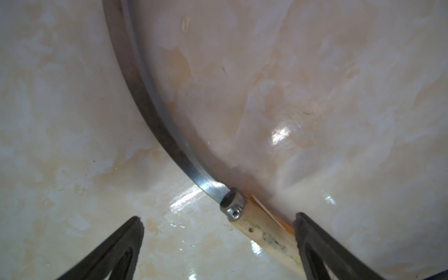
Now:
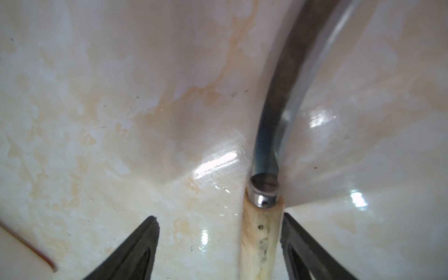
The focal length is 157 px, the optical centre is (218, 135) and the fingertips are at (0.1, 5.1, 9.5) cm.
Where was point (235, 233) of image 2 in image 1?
[197, 263]
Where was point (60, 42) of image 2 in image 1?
[19, 125]
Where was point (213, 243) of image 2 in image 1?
[179, 278]
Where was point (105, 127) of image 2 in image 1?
[64, 189]
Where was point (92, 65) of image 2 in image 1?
[51, 140]
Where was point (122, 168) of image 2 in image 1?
[82, 224]
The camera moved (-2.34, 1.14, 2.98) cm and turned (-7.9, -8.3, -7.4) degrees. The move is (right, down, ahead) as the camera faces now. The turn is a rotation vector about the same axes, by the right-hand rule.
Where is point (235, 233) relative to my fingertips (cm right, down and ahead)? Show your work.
Same point in image 1: (197, 263)
Lens distortion: small
Corrected for the turn = (197, 263) rotated by (7.9, 8.3, 7.4) degrees = (207, 227)
Disparity in x = 207 − 235 = -28 px
Pixels from centre = 207 − 218 = -11 px
Depth = (focal length × move right − pixels from centre × move ahead) ÷ disparity = (157 × (-2.34) − (-11) × 2.98) ÷ (-28) = (-367.38 − (-32.78)) ÷ (-28) = -334.6 ÷ (-28) = 12.0 cm
Right of the camera ≈ 1.3 cm
Down from the camera ≈ 7.0 cm
From the fingertips = (right, down, depth) − fingertips = (1.3, 7.0, 12.0) − (0.1, 5.1, 9.5) = (1.2, 1.9, 2.5) cm
Between the fingers? no
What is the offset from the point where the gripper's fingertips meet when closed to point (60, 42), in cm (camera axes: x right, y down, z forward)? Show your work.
Same point in image 1: (19, 125)
Lens distortion: small, but non-square pixels can throw off triangulation
Estimated depth ≈ 8.7 cm
Right of the camera ≈ -8.9 cm
Down from the camera ≈ -4.8 cm
From the fingertips = (right, down, depth) − fingertips = (-8.9, -4.8, 8.7) − (0.1, 5.1, 9.5) = (-9.0, -9.9, -0.8) cm
Between the fingers? no
